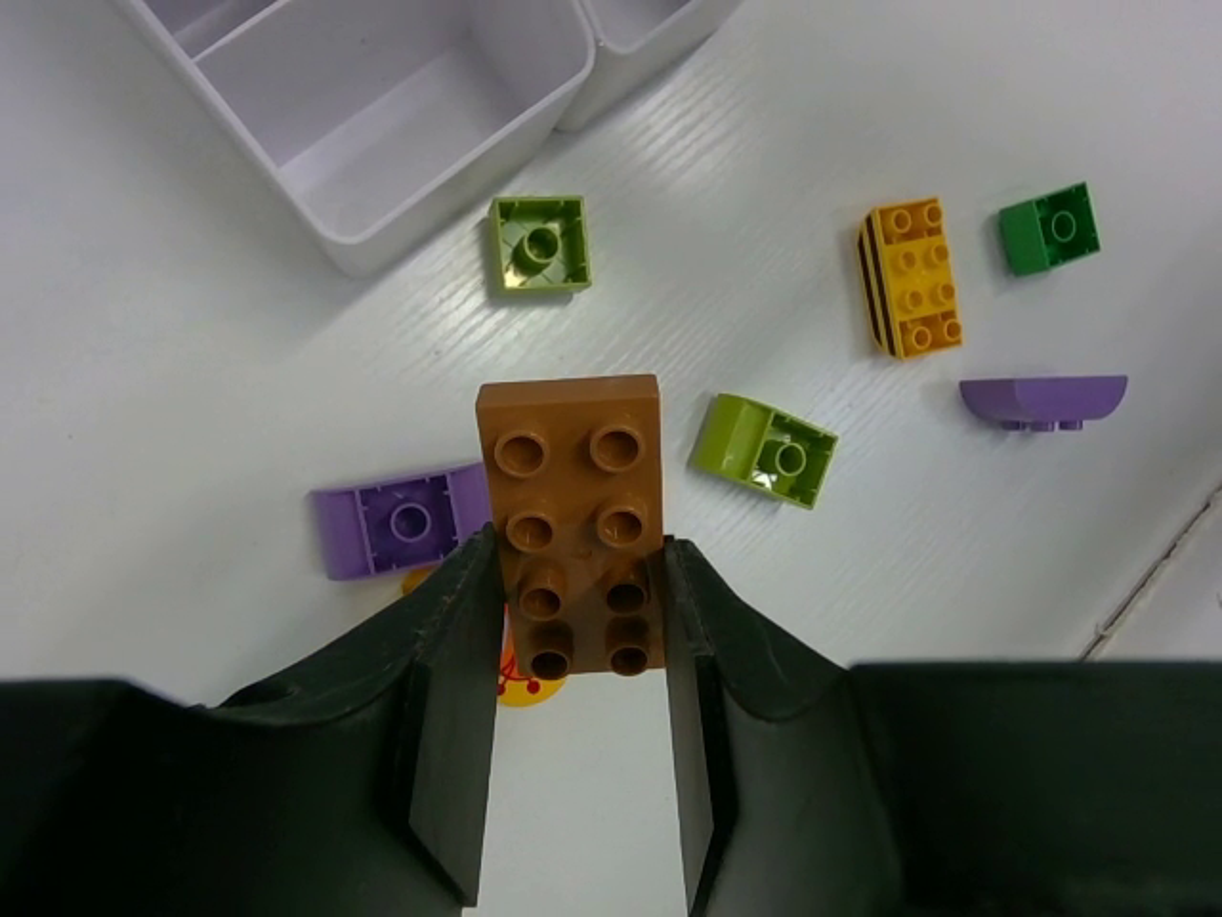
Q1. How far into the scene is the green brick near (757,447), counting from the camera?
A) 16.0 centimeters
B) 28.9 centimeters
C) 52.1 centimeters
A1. B

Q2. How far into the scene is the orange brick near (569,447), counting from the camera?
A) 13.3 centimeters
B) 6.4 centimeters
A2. A

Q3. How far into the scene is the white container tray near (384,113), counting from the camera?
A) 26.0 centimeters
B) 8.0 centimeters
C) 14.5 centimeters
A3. A

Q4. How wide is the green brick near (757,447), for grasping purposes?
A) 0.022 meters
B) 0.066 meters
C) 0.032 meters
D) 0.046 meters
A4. C

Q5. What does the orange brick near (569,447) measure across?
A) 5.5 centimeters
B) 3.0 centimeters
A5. B

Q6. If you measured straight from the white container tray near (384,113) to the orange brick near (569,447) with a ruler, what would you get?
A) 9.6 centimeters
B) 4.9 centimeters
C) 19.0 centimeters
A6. C

